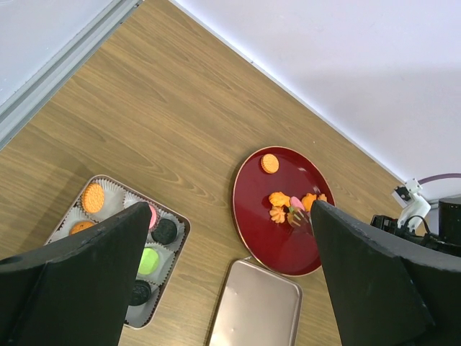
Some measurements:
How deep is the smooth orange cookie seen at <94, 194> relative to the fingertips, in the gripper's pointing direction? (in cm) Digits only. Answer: 17.8
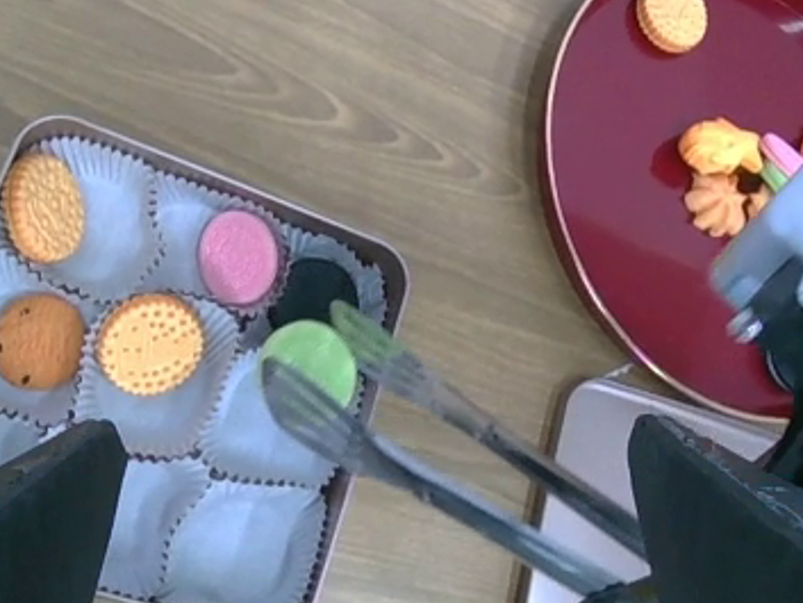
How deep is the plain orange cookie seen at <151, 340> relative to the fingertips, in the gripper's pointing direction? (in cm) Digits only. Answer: 16.3
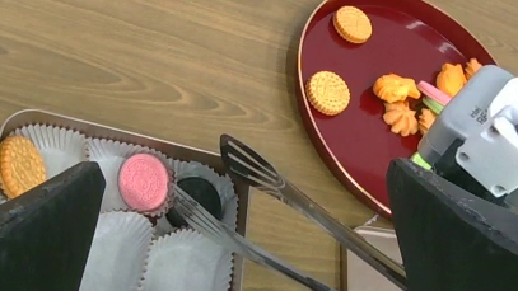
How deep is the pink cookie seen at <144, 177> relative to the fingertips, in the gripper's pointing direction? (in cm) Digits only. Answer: 12.0
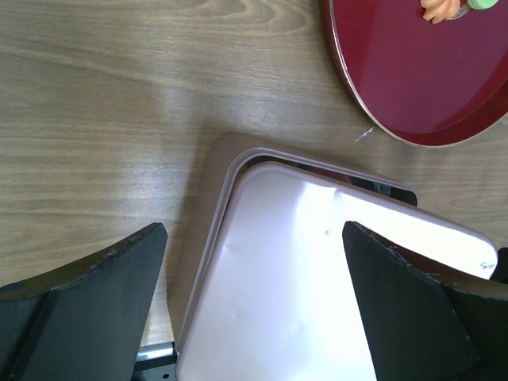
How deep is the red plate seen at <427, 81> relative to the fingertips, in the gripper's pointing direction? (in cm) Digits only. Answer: 18.9
